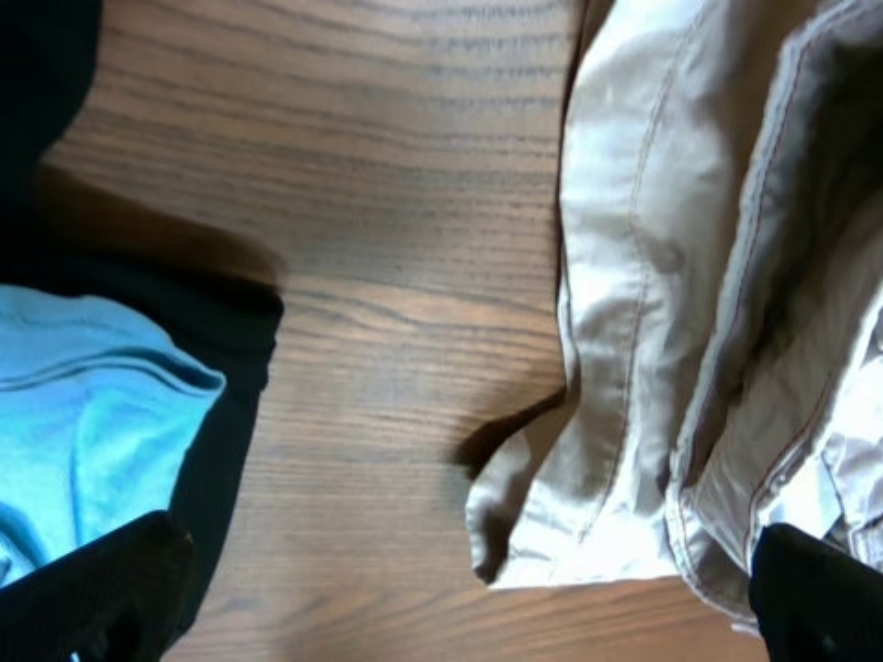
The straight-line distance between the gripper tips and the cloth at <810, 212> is 17 centimeters.
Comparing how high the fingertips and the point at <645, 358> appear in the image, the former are lower.
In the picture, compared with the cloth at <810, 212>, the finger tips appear lower.
